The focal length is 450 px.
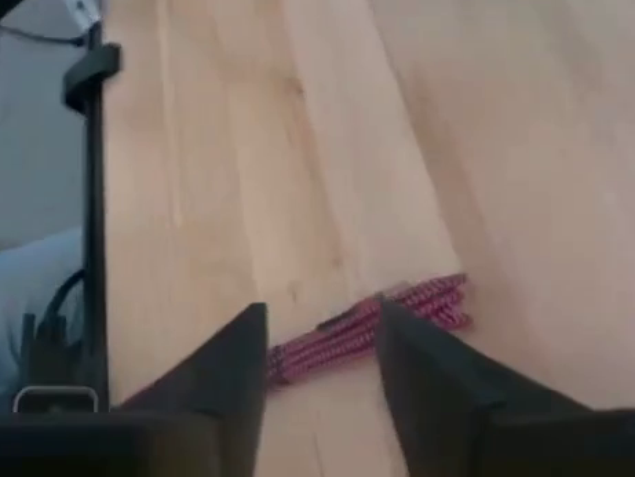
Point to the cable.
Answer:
(345,338)

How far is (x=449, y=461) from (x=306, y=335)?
117 millimetres

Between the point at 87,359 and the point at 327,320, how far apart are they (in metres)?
0.15

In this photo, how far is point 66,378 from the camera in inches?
8.87

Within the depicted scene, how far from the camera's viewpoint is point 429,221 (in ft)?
0.62

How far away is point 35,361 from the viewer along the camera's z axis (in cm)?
21.8

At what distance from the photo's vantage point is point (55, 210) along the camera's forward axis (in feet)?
5.37

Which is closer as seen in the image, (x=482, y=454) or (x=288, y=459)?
(x=482, y=454)

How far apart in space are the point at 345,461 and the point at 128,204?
0.20m

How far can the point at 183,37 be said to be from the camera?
0.30m

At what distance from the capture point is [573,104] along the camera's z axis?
181mm

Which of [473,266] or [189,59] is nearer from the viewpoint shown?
[473,266]

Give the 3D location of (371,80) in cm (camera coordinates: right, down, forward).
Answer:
(2.6, -7.7, 22.3)

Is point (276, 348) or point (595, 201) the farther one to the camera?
point (276, 348)

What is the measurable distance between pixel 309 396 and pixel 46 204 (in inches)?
72.60

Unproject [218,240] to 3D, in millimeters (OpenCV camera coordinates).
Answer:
(-53, 1, 235)

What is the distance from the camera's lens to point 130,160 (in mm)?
285

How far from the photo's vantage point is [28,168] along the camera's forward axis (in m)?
1.81
